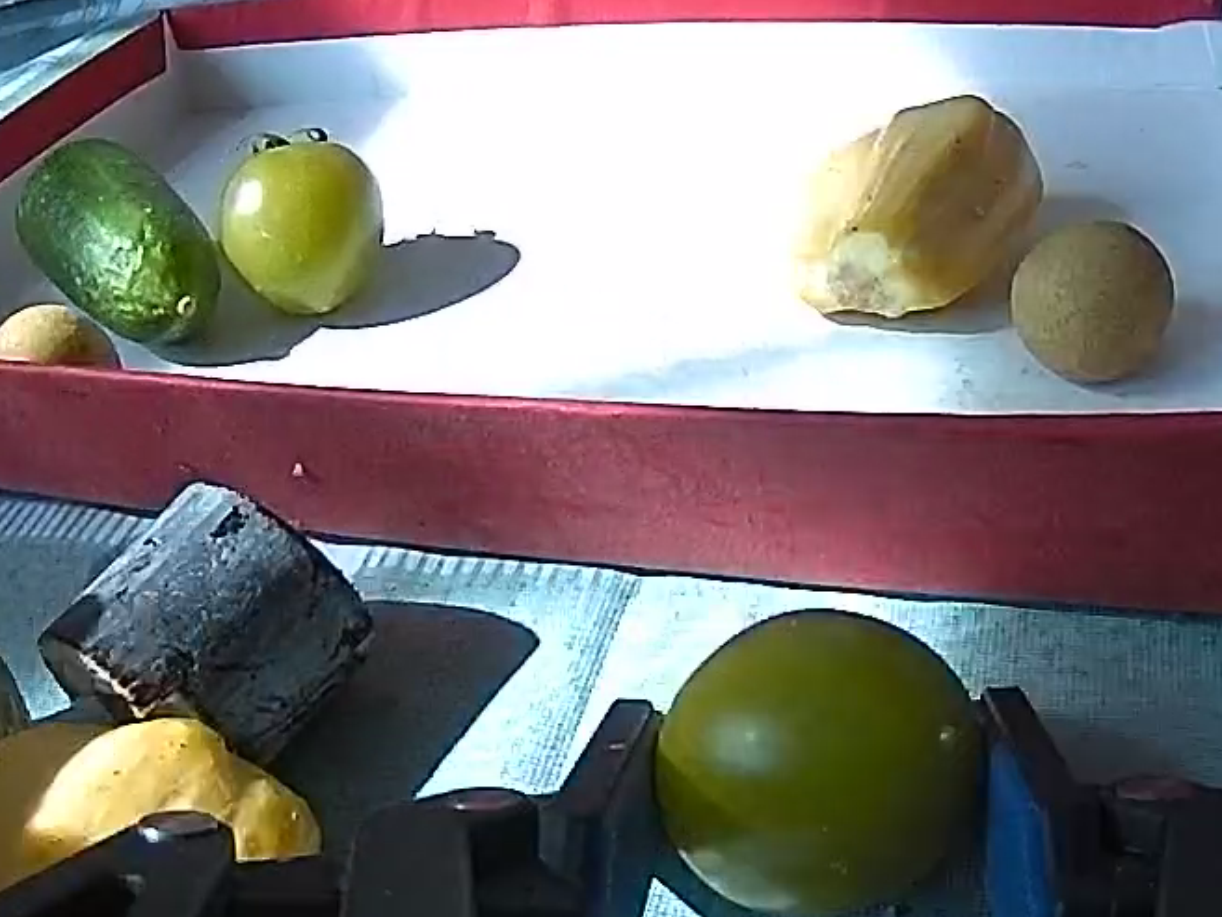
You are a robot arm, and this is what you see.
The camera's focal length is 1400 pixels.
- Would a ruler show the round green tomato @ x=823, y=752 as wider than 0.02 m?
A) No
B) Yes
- B
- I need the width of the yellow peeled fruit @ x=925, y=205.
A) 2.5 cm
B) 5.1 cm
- B
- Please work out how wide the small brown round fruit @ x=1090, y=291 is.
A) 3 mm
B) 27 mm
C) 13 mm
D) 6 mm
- B
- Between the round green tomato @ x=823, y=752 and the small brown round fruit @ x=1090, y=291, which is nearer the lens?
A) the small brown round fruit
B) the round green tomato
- B
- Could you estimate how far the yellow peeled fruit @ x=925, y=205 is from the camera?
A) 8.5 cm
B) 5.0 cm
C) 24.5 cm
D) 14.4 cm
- C
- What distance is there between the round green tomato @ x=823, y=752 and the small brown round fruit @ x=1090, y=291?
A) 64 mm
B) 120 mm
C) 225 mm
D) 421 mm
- B
